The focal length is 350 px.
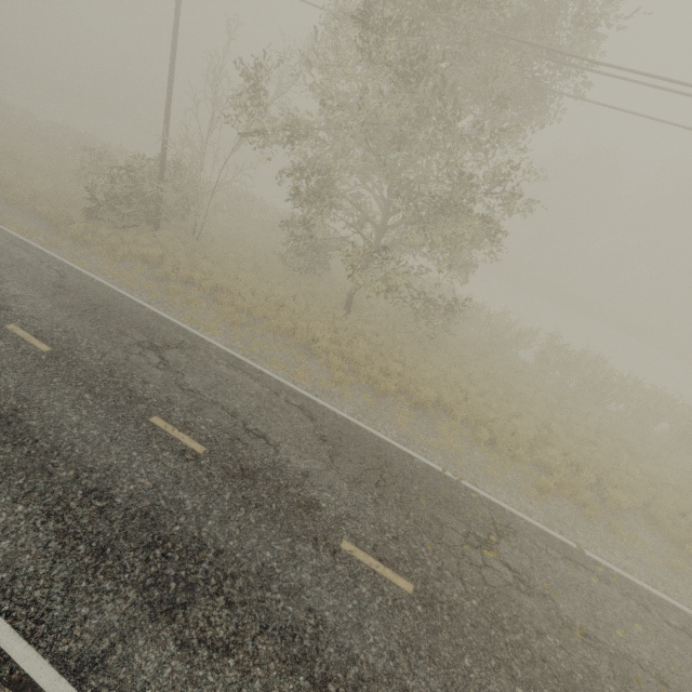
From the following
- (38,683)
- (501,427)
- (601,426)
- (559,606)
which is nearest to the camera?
(38,683)

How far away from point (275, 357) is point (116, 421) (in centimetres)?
500

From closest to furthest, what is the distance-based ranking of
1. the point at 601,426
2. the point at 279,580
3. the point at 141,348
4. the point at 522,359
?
the point at 279,580, the point at 141,348, the point at 601,426, the point at 522,359

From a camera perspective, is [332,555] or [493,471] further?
[493,471]

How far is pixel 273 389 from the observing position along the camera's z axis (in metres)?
10.2

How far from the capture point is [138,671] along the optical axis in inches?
177

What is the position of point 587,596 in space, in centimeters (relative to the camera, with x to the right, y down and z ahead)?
(520, 539, 745)

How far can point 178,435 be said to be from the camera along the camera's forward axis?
769 cm

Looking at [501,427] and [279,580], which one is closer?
[279,580]

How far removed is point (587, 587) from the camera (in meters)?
7.65

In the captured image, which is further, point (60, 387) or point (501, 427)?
point (501, 427)

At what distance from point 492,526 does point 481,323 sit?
45.9 ft

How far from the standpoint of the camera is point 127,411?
7.81 metres

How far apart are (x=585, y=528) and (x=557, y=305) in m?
34.8

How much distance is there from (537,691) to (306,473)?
210 inches

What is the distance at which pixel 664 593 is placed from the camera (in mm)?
8383

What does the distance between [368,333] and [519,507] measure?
872 cm

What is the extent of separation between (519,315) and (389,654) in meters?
29.7

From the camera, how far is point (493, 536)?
8.01 meters

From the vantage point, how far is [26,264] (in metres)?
11.8

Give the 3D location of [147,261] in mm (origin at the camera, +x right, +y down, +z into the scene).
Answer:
(-8897, -3806, 15516)
